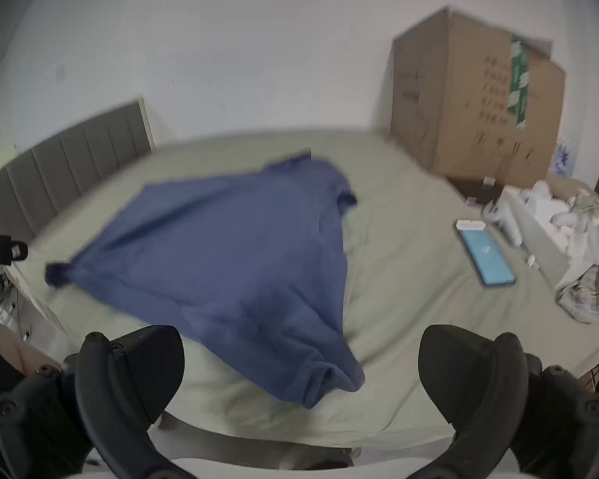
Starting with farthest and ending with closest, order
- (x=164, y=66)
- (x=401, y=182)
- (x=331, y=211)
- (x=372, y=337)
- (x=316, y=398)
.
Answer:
(x=164, y=66)
(x=401, y=182)
(x=331, y=211)
(x=372, y=337)
(x=316, y=398)

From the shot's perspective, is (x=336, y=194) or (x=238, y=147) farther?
(x=238, y=147)

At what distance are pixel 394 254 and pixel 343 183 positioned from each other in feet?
0.822

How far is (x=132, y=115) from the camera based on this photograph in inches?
38.03

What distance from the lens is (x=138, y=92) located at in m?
0.988

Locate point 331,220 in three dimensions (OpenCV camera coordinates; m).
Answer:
(0.059, -0.034, 0.402)

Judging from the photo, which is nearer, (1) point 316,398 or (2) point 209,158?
(1) point 316,398

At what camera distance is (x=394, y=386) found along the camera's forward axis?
187 mm

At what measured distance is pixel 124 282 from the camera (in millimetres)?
306

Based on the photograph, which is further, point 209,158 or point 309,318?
point 209,158

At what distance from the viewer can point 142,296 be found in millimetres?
287

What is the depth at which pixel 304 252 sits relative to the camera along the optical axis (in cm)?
34.4

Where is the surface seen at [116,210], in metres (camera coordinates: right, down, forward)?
(-0.586, -0.084, 0.544)

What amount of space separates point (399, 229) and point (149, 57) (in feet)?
5.405

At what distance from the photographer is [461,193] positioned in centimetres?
48.6

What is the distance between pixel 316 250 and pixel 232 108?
3.651 ft

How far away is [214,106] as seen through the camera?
106.0 centimetres

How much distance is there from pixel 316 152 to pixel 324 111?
17.94 inches

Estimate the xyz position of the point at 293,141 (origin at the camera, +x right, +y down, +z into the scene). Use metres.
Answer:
(-0.027, -0.424, 0.894)

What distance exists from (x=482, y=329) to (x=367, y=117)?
1114 millimetres

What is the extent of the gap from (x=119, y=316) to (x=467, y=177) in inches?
36.23

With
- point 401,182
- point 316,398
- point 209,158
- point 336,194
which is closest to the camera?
point 316,398

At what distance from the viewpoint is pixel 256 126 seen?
44.10 inches
